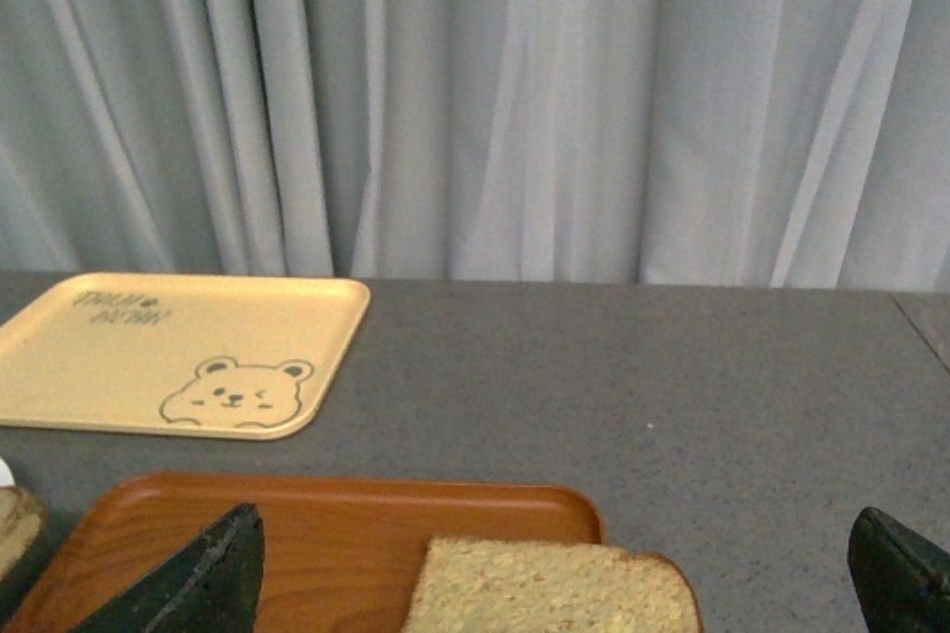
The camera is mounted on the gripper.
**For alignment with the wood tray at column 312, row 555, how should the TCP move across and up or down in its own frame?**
left by 4.6 inches / down by 9.0 inches

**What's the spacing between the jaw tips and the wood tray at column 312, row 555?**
13.4 inches

